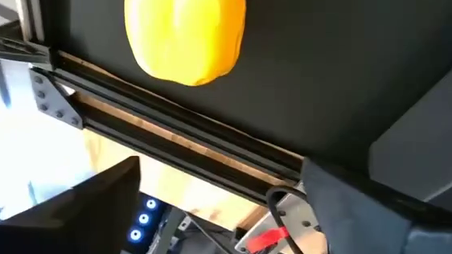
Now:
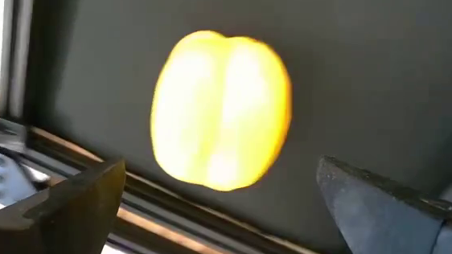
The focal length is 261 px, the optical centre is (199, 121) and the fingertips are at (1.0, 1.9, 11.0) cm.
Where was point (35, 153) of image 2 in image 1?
[62, 71]
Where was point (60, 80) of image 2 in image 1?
[69, 3]
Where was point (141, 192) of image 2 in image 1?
[143, 100]
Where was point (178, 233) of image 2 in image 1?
[186, 138]
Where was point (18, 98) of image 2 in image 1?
[39, 22]
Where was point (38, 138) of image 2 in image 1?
[63, 59]
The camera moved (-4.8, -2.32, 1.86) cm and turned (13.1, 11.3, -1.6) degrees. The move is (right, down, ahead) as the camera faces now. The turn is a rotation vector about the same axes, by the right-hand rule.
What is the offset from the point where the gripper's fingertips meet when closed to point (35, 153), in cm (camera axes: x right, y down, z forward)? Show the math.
Same point in image 1: (62, 71)
Lens distortion: small
Corrected for the turn = (62, 71) rotated by (-13.1, -11.3, 1.6) degrees = (-8, 124)
Shift in x = -8 - 35 = -43 px
Pixels from centre = -8 - 199 = -207 px
Depth = (focal length · move right - pixels from centre · move ahead) / shift = (261 · (-4.8) - (-207) · 1.86) / (-43) = (-1252.8 - (-385.02)) / (-43) = -867.78 / (-43) = 20.2 cm
Right of the camera = (x - centre x) · depth / focal length = (35 - 199) · 20.2 / 261 = -12.7 cm
Down from the camera = (y - centre y) · depth / focal length = (153 - 121) · 20.2 / 261 = 2.5 cm
Offset = (right, down, depth) - fingertips = (-12.7, 2.5, 20.2) - (1.0, 1.9, 11.0) = (-13.7, 0.6, 9.2) cm
Between the fingers? no
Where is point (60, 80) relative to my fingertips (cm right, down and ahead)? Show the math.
Same point in image 1: (69, 3)
Lens distortion: small
Corrected for the turn = (69, 3) rotated by (-13.1, -11.3, 1.6) degrees = (14, 55)
Shift in x = 14 - 60 = -46 px
Pixels from centre = 14 - 199 = -185 px
Depth = (focal length · move right - pixels from centre · move ahead) / shift = (261 · (-4.8) - (-185) · 1.86) / (-46) = (-1252.8 - (-344.1)) / (-46) = -908.7 / (-46) = 19.8 cm
Right of the camera = (x - centre x) · depth / focal length = (60 - 199) · 19.8 / 261 = -10.5 cm
Down from the camera = (y - centre y) · depth / focal length = (80 - 121) · 19.8 / 261 = -3.1 cm
Offset = (right, down, depth) - fingertips = (-10.5, -3.1, 19.8) - (1.0, 1.9, 11.0) = (-11.5, -5.0, 8.8) cm
Between the fingers? no
